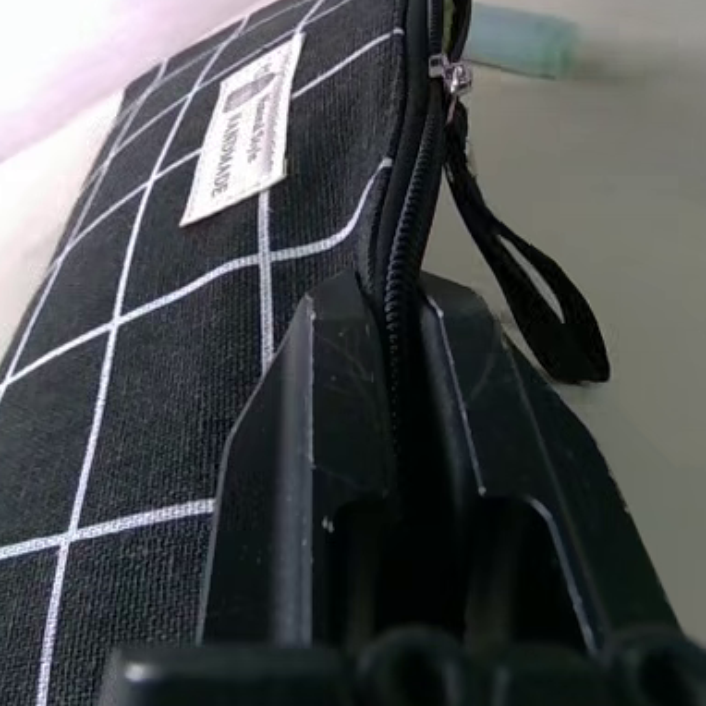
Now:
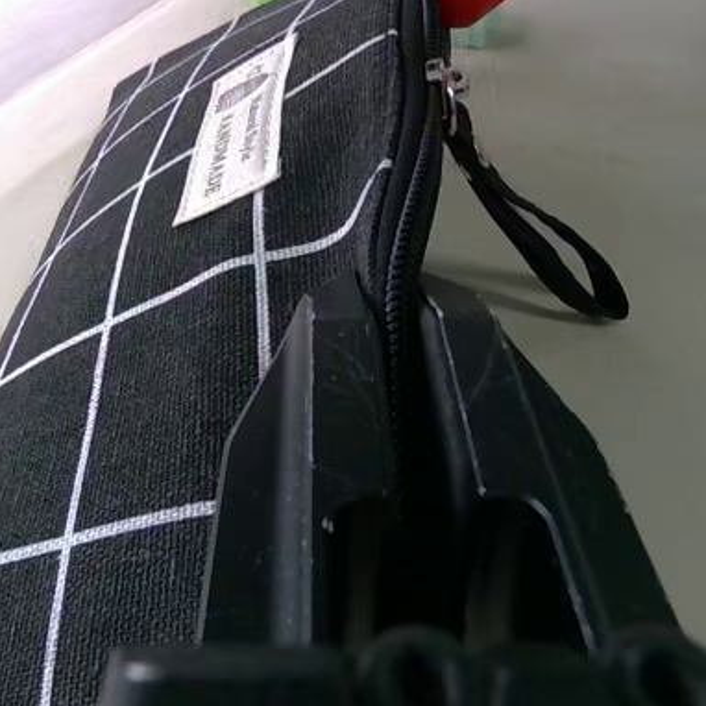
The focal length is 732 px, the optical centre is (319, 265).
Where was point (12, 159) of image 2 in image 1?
[67, 188]
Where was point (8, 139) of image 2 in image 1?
[64, 167]
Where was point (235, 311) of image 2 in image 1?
moved
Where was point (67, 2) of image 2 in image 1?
[123, 29]
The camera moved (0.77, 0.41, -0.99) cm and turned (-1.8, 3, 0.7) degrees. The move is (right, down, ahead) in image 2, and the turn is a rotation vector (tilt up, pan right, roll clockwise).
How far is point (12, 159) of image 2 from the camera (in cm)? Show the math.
In image 1: (67, 188)
Lens distortion: small
Corrected for the turn = (67, 188) rotated by (1.8, -3, -0.7) degrees = (21, 166)
Parallax in x = 21 − 12 = 9 px, too small to triangulate
Depth by eye ≈ 25.2 cm
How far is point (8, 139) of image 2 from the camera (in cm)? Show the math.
In image 1: (64, 167)
Lens distortion: small
Corrected for the turn = (64, 167) rotated by (1.8, -3, -0.7) degrees = (17, 145)
Parallax in x = 17 − 8 = 9 px, too small to triangulate
Depth by eye ≈ 26.3 cm
